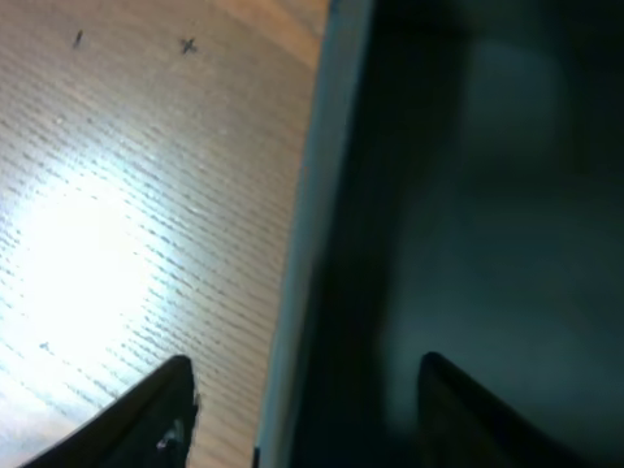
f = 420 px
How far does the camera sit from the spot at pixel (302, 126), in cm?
Approx. 15.1 centimeters.
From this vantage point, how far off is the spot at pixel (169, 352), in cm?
Approx. 17.1 centimeters.
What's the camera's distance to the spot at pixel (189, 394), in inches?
Approx. 3.6 inches.
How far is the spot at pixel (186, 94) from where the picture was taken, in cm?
Approx. 14.8 centimeters.
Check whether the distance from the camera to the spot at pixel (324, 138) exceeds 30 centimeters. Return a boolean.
False
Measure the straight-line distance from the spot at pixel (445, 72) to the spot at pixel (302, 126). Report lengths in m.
Approx. 0.052 meters.
